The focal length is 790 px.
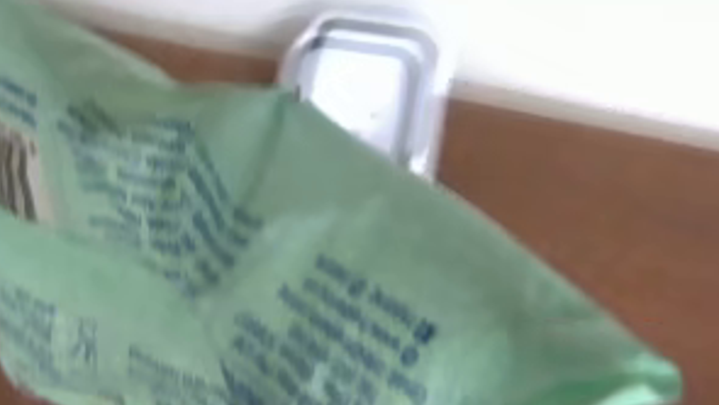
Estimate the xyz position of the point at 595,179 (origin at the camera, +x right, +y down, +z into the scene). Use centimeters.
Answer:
(14.9, -1.5, 50.2)

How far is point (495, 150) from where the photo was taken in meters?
0.513

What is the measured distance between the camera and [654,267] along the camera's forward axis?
1.561ft

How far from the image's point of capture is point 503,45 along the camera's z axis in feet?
1.703

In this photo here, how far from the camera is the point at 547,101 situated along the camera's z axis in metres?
0.529

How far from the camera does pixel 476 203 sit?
49.7 cm

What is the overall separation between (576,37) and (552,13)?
2.5cm

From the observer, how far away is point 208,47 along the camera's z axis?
56.0cm

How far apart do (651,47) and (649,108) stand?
0.053m

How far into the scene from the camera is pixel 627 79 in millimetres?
516

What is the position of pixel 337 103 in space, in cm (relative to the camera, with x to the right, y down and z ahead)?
(-1.3, -5.8, 45.4)

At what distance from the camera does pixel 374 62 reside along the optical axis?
1.494 feet

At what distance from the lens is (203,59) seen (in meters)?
0.556

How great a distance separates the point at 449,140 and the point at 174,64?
0.664 ft

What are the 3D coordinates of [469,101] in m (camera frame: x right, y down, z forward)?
(0.074, -0.069, 0.531)
